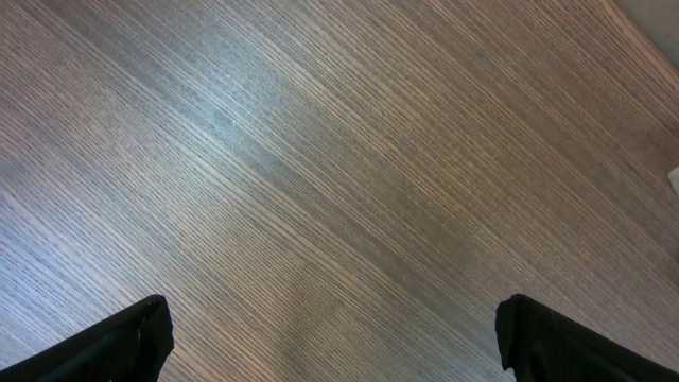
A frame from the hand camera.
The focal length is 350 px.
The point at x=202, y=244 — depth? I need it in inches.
about 8.6 in
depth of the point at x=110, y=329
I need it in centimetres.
about 7.2 cm
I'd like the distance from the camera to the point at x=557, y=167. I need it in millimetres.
about 241 mm
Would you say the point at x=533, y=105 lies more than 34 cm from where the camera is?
no
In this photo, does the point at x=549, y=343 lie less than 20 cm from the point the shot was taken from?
yes
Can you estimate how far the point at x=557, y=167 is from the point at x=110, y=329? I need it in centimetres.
about 26.7 cm
